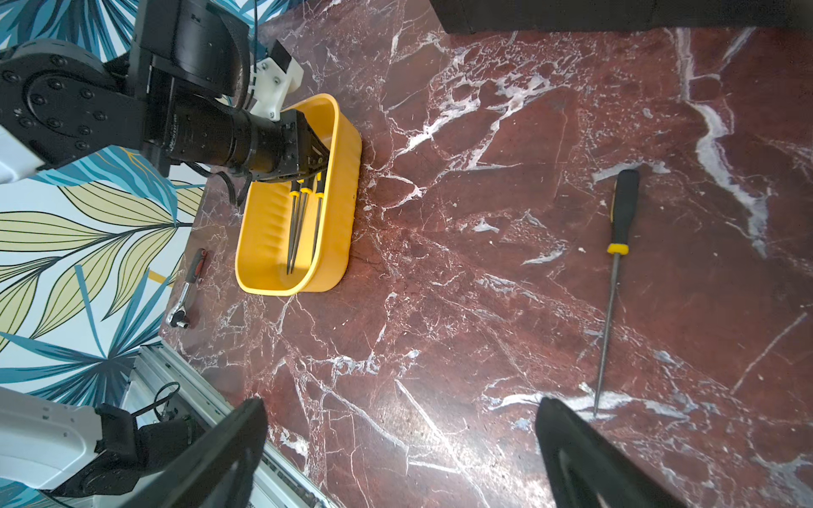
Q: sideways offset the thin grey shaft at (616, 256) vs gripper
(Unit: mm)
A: 165mm to the right
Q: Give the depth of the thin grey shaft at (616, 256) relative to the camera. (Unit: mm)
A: roughly 218mm
